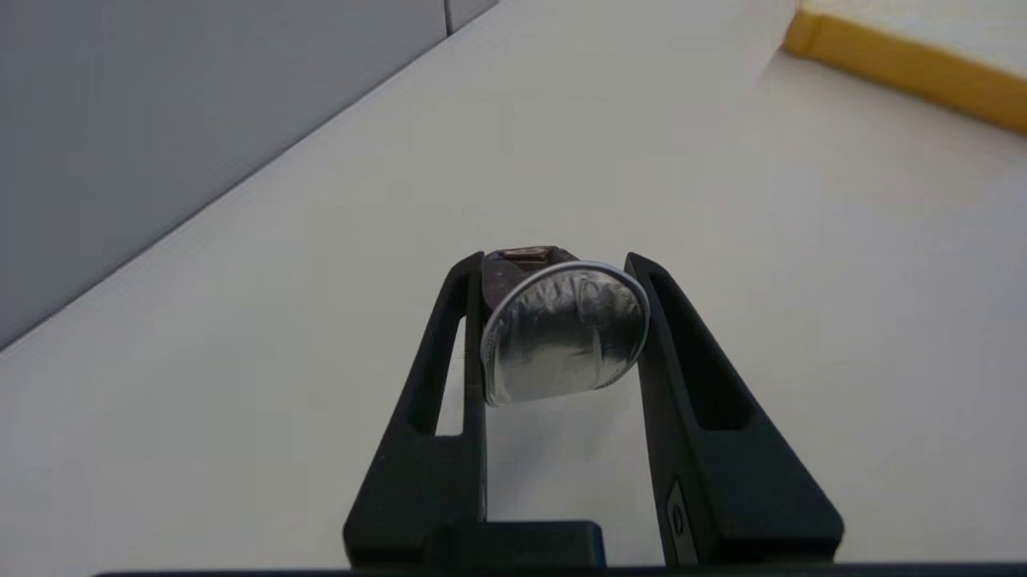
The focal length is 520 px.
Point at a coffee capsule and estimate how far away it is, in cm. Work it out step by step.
Position in the image: (564, 333)
Edges: (481, 343), (650, 313)
Size in pixels = sqrt((650 - 481)^2 + (343 - 313)^2) = 172 px
Actual size ≈ 3.2 cm
Distance from the camera = focal length * actual size / size in pixels = 520 * 3.2 / 172 = 9.7 cm
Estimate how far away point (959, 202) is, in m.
0.194
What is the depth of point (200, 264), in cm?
18.6
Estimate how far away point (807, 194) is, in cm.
19.8
